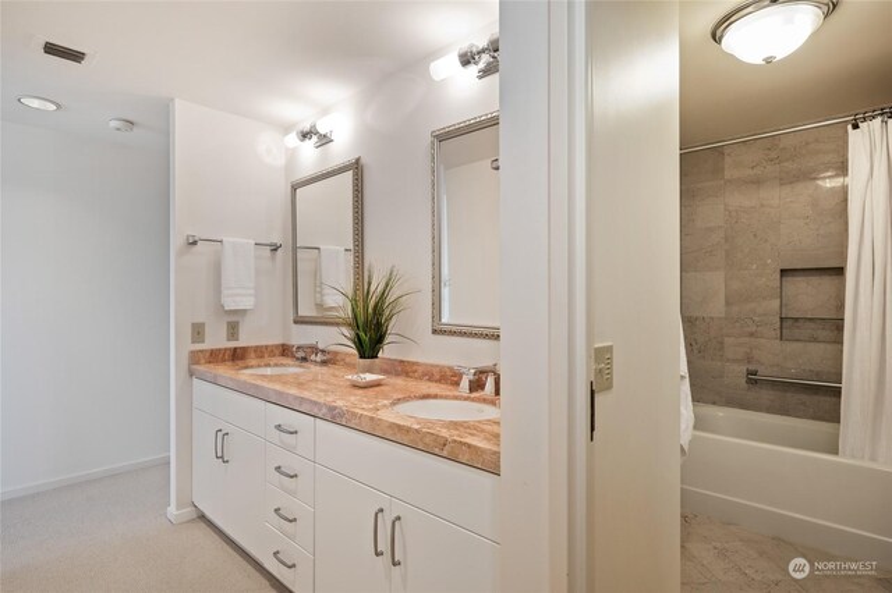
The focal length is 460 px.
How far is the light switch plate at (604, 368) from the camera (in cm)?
99.8
